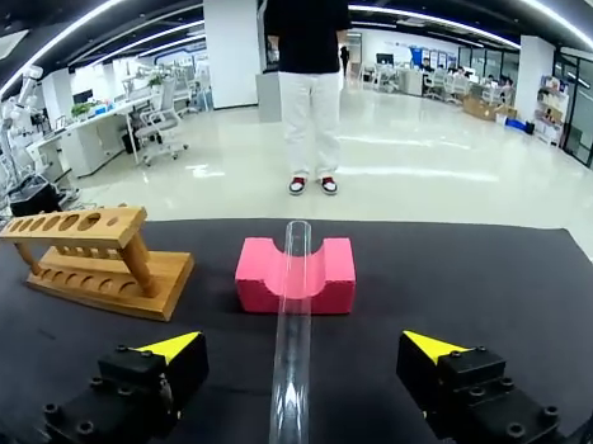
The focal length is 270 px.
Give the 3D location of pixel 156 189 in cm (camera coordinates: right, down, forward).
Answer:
(-125.1, -30.7, 216.9)

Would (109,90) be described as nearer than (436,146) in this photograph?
No

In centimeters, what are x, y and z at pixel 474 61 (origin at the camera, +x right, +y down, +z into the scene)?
(409.8, -394.3, 446.8)

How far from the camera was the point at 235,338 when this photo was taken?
0.564 feet

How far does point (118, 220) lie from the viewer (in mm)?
151

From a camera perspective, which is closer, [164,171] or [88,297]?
[88,297]

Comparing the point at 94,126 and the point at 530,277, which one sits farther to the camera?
the point at 94,126

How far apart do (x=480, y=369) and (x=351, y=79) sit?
619.9 cm

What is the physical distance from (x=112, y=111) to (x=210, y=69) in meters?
2.289

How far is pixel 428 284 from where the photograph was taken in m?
0.202

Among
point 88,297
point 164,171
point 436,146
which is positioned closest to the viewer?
point 88,297

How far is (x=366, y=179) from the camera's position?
2.078 m

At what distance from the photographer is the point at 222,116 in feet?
14.163

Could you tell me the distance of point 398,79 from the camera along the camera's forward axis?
5.084m

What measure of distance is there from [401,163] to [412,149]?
0.464 m

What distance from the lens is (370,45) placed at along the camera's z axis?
5.106 meters

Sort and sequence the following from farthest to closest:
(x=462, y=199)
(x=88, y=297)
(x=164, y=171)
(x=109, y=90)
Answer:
(x=109, y=90)
(x=164, y=171)
(x=462, y=199)
(x=88, y=297)

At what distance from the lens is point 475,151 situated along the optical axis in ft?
8.871

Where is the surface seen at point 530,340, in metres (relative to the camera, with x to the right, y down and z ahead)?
(0.189, 0.092, 0.138)

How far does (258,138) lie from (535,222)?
9.755 feet

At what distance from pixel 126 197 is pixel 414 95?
5801mm

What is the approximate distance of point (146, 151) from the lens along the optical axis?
2.908 metres

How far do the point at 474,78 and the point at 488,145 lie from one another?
2.778 metres
